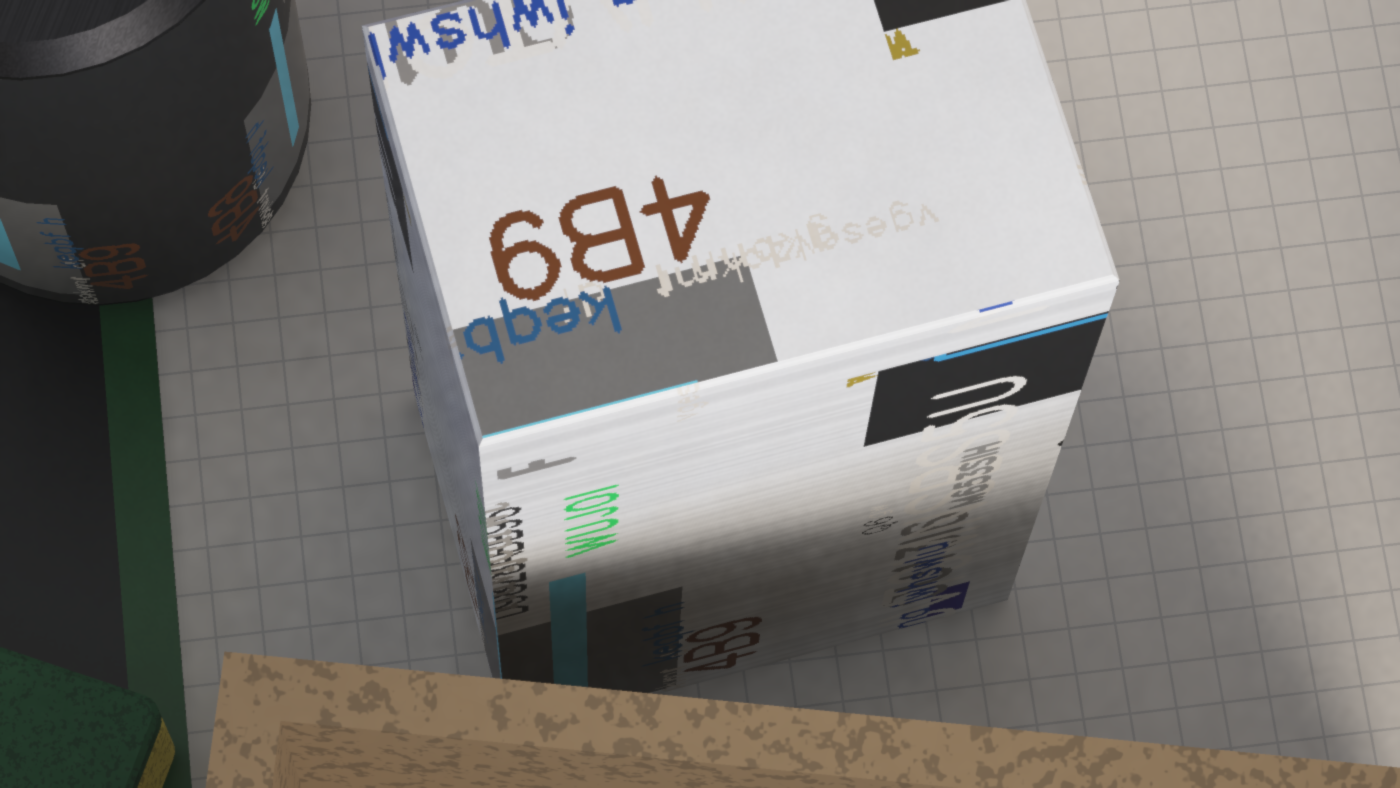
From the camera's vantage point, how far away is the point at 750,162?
0.548 m

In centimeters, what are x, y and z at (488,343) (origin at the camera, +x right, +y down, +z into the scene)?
(-2.8, -0.7, 53.9)

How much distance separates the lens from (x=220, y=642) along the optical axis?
693mm

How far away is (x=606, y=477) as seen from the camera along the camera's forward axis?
564 millimetres

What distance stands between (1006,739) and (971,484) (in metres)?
0.064

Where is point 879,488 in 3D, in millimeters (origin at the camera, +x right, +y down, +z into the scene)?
(27, 14, 608)

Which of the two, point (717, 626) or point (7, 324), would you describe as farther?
point (7, 324)

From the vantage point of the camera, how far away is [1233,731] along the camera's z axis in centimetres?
69.1

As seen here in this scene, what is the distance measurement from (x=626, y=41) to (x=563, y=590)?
0.324ft

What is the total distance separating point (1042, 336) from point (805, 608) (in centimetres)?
11.7

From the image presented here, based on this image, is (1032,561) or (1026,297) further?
(1032,561)

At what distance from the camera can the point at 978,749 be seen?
0.566m

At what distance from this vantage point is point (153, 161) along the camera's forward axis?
653mm

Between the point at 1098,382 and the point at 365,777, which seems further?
the point at 1098,382

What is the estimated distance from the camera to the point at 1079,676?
69.4 cm

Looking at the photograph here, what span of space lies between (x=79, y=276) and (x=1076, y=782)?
218 millimetres

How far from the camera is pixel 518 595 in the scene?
1.995 ft
